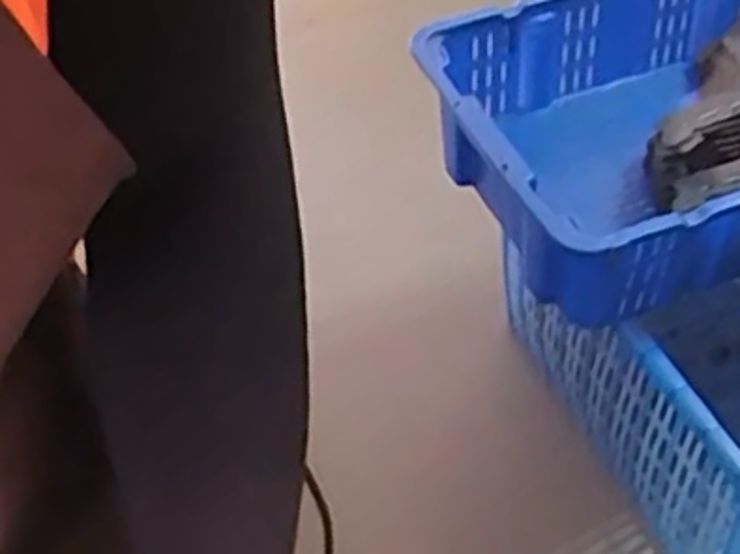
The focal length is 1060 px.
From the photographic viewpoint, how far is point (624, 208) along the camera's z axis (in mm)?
1439

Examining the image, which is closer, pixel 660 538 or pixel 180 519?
pixel 180 519

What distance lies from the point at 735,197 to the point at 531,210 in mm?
247

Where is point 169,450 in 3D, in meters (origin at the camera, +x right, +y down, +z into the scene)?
(-0.084, 0.073, 0.450)

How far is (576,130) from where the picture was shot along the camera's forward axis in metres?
1.522

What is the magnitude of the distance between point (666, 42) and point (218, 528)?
4.271 ft

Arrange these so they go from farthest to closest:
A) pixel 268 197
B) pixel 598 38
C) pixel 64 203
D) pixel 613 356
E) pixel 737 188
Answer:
pixel 598 38
pixel 613 356
pixel 737 188
pixel 268 197
pixel 64 203

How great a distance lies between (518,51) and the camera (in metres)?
1.462

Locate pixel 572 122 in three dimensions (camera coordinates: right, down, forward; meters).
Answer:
(0.293, -0.223, 1.529)

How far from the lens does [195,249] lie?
435mm

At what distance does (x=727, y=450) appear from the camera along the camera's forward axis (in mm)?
1110

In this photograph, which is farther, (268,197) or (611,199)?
(611,199)

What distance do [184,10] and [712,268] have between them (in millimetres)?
1031

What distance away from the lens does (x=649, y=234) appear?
1.129m

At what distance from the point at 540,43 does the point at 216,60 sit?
1194 mm

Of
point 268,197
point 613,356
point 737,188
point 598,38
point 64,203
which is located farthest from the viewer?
point 598,38

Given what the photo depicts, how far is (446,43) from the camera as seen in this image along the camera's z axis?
133.4 centimetres

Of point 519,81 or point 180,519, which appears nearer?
point 180,519

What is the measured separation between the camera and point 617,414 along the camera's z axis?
1399 mm

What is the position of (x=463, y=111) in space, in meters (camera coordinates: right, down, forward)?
(0.110, -0.193, 1.243)

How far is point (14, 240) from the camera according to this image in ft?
0.880

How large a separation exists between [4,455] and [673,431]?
103.1 cm

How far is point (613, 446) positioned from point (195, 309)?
110.9cm
